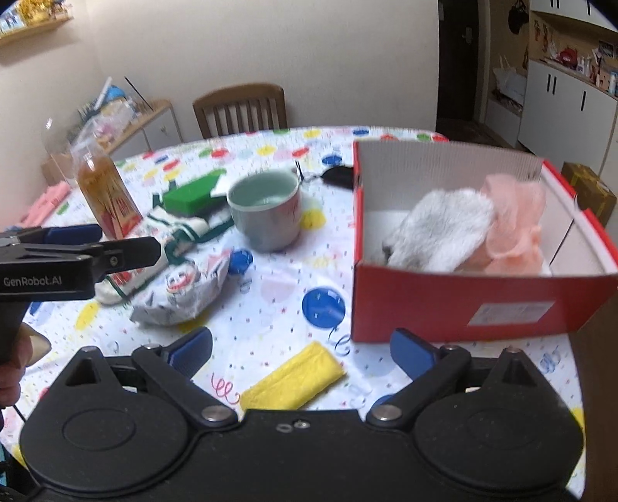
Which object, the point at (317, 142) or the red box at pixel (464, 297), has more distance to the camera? The point at (317, 142)
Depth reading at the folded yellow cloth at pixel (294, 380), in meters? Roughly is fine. Approx. 0.22 m
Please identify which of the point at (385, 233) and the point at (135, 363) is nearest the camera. The point at (135, 363)
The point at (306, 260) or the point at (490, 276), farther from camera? The point at (306, 260)
